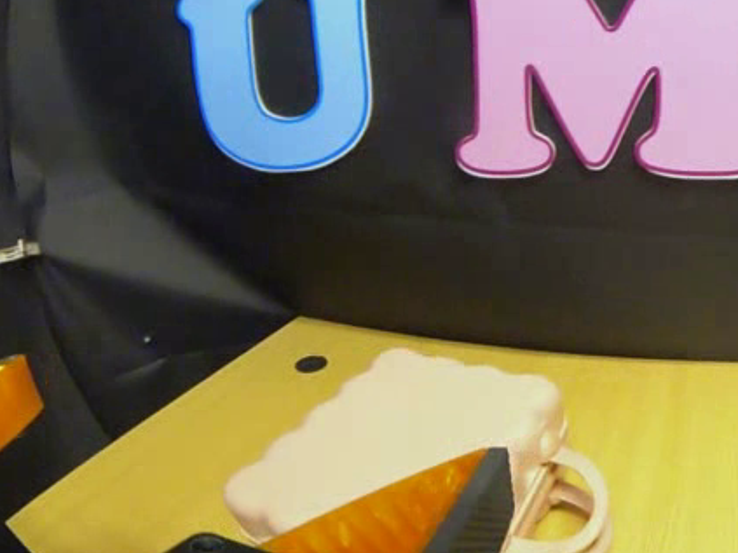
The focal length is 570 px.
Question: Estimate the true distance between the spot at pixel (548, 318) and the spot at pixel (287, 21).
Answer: 56.7 cm

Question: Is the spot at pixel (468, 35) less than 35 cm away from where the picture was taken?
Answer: No

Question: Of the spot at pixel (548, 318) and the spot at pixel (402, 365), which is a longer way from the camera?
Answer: The spot at pixel (548, 318)

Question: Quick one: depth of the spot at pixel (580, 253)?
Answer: 64.8 cm

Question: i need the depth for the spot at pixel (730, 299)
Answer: 59.1 cm

